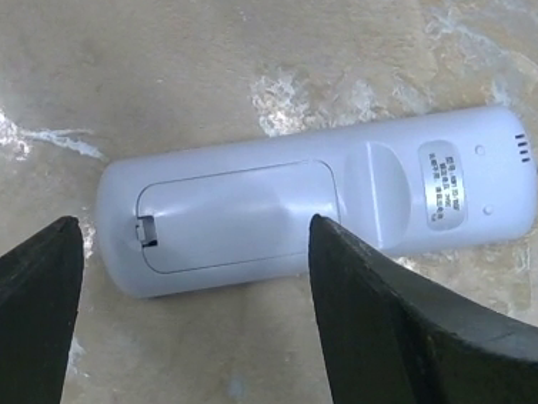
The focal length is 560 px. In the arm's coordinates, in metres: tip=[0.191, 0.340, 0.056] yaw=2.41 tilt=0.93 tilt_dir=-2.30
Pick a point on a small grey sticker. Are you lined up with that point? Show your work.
Small grey sticker: pixel (440, 163)
Where the gripper would land if lowered straight down: (194, 224)
Error right in the picture ~ 0.075 m
Error up in the picture ~ 0.019 m
Picture right, in the arm's axes = (cos(yaw), sin(yaw)) = (cos(2.41), sin(2.41)) = (-0.744, 0.668)
Picture up, in the arm's axes = (-sin(yaw), cos(yaw)) = (-0.668, -0.744)
Move = error right * picture right + error up * picture up = 0.075 * (-0.744, 0.668) + 0.019 * (-0.668, -0.744) = (-0.068, 0.036) m
New position = tip + move = (0.191, 0.340) + (-0.068, 0.036) = (0.123, 0.376) m
Distance to move = sqrt((-0.068)**2 + 0.036**2) = 0.077 m
Lined up (within 0.02 m)? 0.077 >= 0.02, so no
